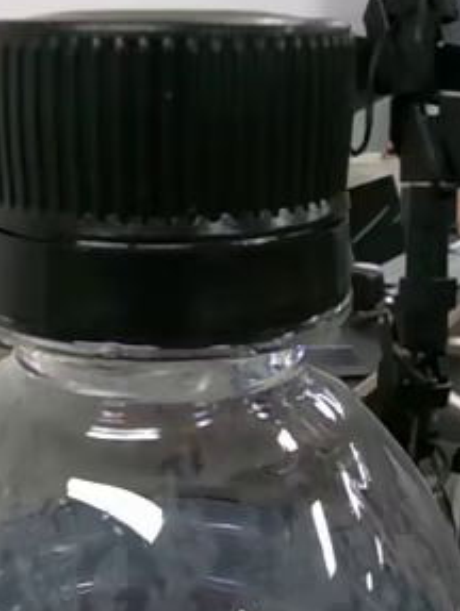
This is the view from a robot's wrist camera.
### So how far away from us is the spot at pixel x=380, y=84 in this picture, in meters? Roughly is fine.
Roughly 0.62 m.

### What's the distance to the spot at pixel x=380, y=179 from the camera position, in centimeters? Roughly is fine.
Roughly 237 cm.

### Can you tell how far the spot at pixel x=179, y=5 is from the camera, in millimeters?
Roughly 2203 mm.

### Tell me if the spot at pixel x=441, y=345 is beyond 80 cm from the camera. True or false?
False.

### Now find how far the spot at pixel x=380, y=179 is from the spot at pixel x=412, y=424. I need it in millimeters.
Roughly 1784 mm.

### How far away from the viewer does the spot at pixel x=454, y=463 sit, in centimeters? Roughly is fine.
Roughly 231 cm.

